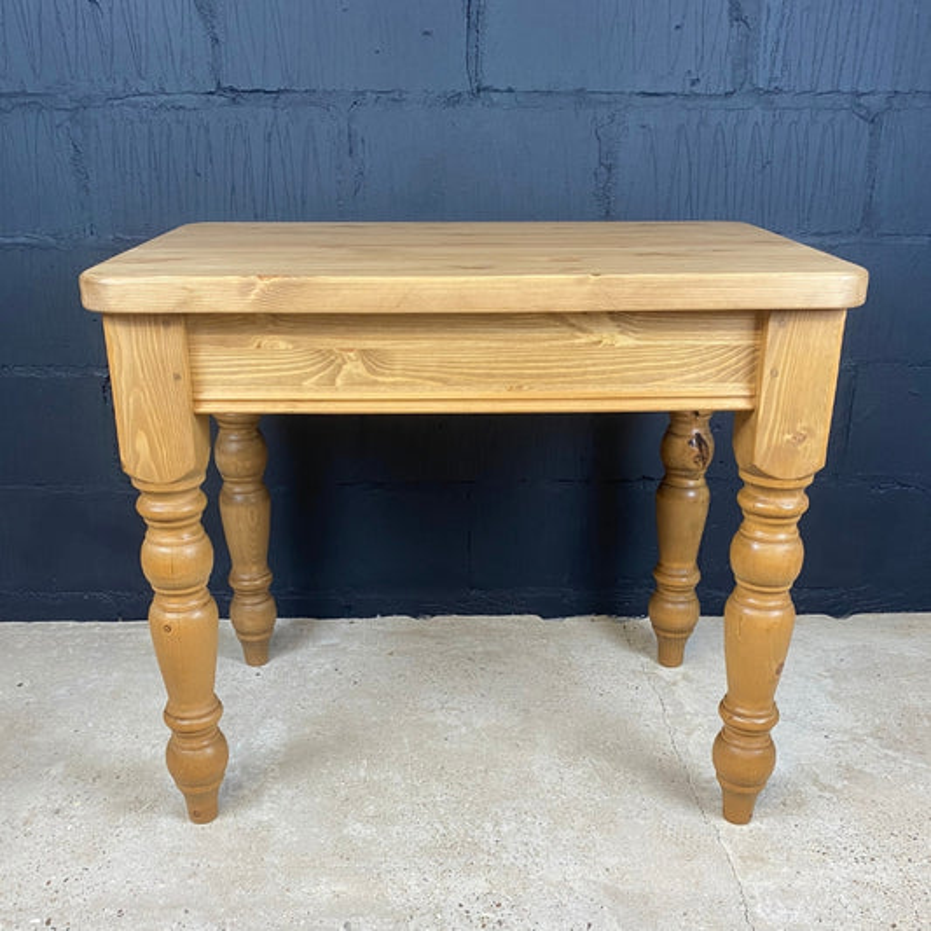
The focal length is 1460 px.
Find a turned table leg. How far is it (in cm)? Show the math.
Position in the image: (772, 538)
Endpoints: (734, 821), (800, 315)
Span in pixels = sqrt((800 - 734)^2 + (821 - 315)^2) = 510 px
Physical span ≈ 65.2 cm
Distance = focal length * physical span / span in pixels = 1460 * 65.2 / 510 = 186.7 cm
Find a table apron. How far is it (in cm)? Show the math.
Position in the image: (474, 364)
Endpoints: (191, 364), (757, 358)
Span in pixels = sqrt((757 - 191)^2 + (364 - 358)^2) = 566 px
Physical span ≈ 69.9 cm
Distance = focal length * physical span / span in pixels = 1460 * 69.9 / 566 = 180.3 cm
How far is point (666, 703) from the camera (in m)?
2.29
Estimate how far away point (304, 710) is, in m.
2.27
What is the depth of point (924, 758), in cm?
214.1
